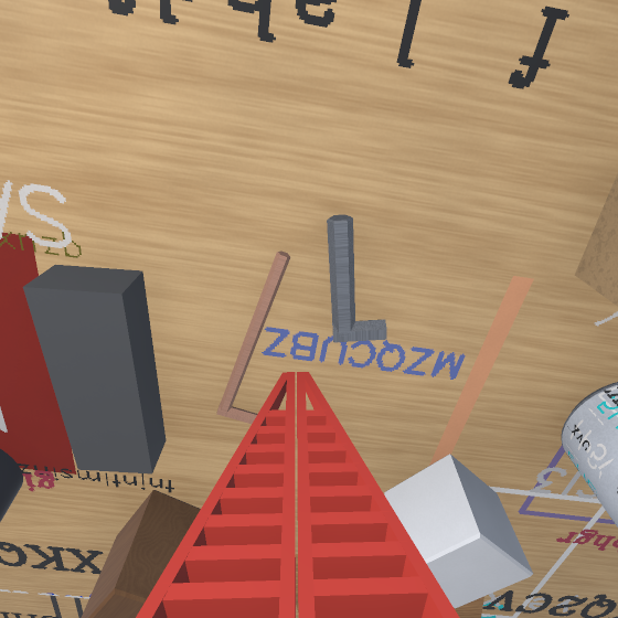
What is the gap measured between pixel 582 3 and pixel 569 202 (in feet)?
0.179

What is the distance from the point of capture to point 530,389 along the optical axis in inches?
6.76

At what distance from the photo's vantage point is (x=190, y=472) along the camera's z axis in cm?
19.9

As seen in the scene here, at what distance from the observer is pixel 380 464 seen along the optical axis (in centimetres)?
19.5

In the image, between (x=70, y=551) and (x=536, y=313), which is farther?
(x=70, y=551)

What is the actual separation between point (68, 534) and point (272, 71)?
25.7cm

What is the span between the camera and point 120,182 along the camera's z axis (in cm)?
13.1

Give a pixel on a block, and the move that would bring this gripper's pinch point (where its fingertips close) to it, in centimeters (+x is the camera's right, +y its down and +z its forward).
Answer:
(100, 364), offset (-7.0, -0.6, -1.1)

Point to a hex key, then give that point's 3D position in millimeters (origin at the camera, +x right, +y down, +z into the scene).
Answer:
(345, 286), at (13, -8, 140)

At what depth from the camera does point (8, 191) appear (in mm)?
133

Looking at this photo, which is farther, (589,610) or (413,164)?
(589,610)

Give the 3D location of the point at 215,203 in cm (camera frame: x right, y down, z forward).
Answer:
(-3.1, -3.5, 13.4)

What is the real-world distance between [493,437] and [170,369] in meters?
0.149

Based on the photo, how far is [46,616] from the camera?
0.271 meters

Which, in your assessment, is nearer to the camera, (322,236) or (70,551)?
(322,236)

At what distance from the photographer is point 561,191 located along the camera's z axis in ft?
0.430

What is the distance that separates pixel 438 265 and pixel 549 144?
0.049 m

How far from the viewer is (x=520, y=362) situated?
16.5 cm

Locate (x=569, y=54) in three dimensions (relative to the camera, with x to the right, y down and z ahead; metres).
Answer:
(0.073, -0.072, 0.113)
